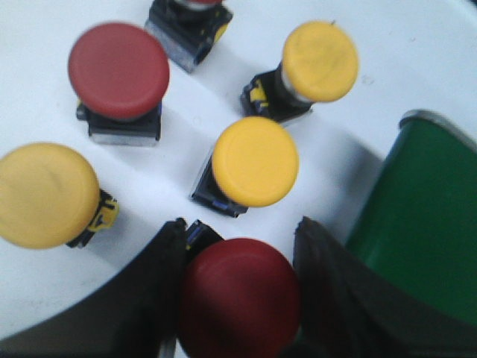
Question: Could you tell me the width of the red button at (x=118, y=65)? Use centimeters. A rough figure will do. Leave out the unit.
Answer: 4

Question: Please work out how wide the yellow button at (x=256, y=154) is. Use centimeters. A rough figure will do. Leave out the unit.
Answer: 4

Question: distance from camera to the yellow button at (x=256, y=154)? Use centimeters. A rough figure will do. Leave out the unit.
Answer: 15

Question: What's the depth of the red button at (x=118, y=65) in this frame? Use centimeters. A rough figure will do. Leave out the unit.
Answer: 14

